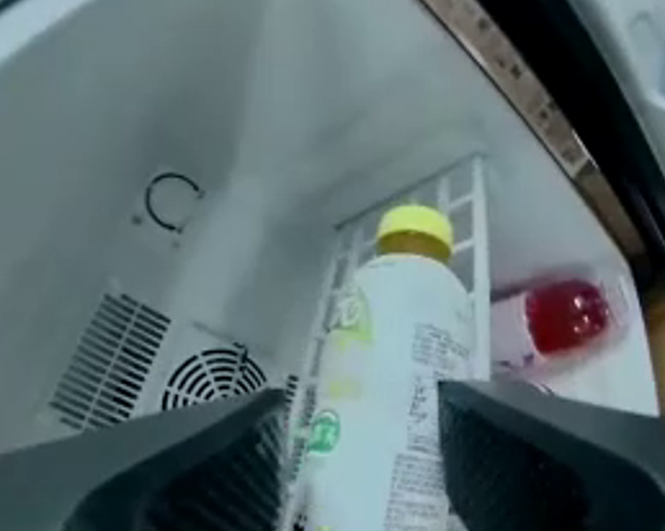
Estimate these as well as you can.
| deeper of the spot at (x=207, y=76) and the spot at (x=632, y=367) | the spot at (x=632, y=367) |
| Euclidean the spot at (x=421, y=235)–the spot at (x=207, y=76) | 18 centimetres |
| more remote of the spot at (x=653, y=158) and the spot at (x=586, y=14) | the spot at (x=653, y=158) |
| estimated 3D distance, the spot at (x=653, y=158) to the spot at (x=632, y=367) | 18 centimetres |
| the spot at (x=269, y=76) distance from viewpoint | 23 centimetres |
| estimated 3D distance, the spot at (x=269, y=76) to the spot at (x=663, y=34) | 28 centimetres |
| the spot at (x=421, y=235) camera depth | 18 centimetres |
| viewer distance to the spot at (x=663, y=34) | 19 centimetres |
